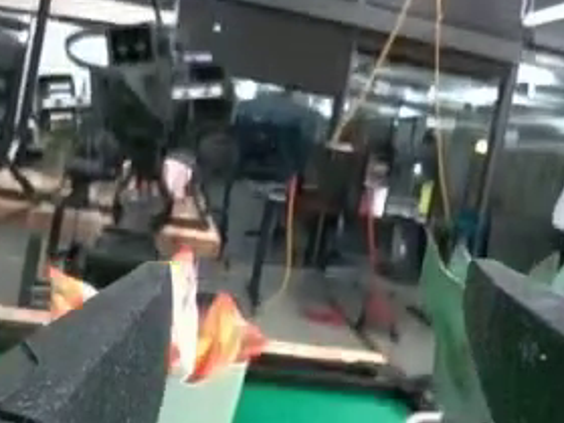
Which of these two is further from the camera: pixel (496, 136), the orange-red packets at pixel (207, 339)? Reply in plain English.
Pixel (496, 136), by depth.
Estimate how far from the lens pixel (110, 83) is. Use meters. Reply in plain English.
0.56 metres from the camera.
Is pixel (282, 67) more than 3 metres from where the picture was taken? Reply YES or NO.
YES.
What's the depth of pixel (431, 187) in this frame in meters? Reply in plain English.
Looks like 5.01 metres.
